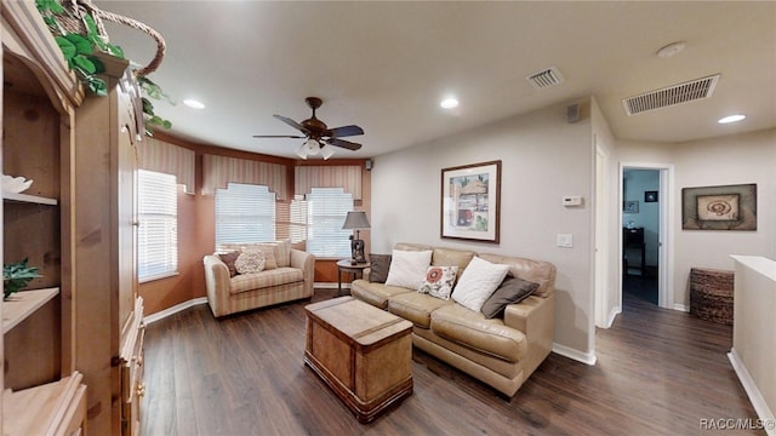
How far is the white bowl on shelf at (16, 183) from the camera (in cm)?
80.2
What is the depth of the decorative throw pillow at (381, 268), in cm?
360.0
